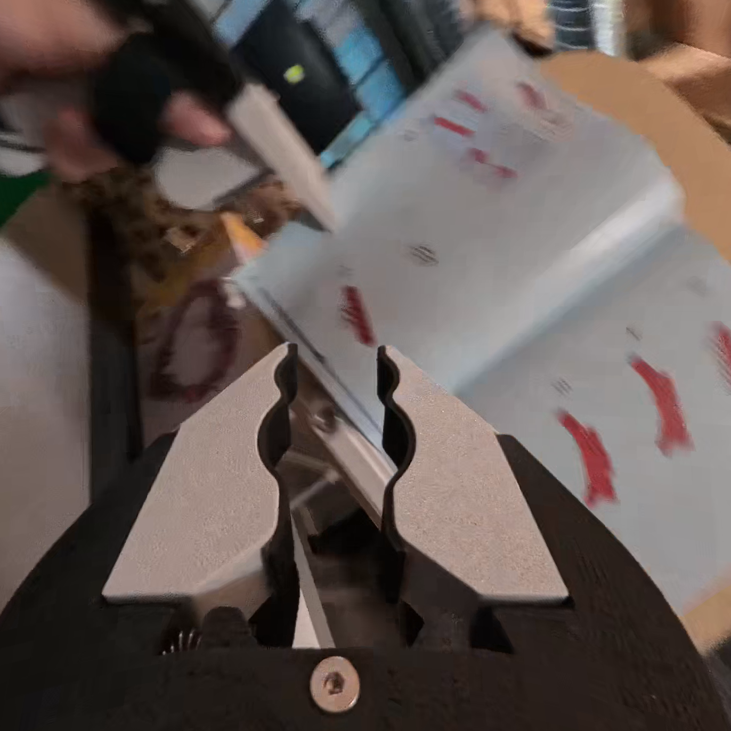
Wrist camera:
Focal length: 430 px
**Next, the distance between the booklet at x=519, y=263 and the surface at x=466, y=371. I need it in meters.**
Around 0.056 m, point to point.

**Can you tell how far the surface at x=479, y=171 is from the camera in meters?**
It's 0.213 m away.

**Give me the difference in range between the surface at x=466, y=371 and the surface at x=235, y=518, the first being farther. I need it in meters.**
Looks like 0.126 m.

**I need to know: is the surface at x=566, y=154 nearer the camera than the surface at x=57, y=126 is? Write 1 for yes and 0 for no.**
0

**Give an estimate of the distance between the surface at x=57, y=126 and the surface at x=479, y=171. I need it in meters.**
I'd say 0.185 m.

